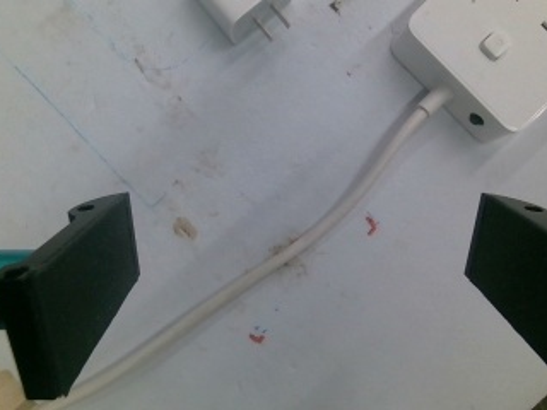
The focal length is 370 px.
Camera-to-adapter at (x=248, y=16) range (centimetres)? No need to be exact. Reply in plain English.
Somewhere near 21 cm.
how far is it pixel (x=411, y=74) to pixel (x=448, y=371)
Answer in centimetres. No need to be exact. Reply in plain English.
approx 18 cm
Pixel (x=436, y=333) is how far from the camera (centimetres)? No need to be exact. Reply in plain English.
I'd say 22 cm.
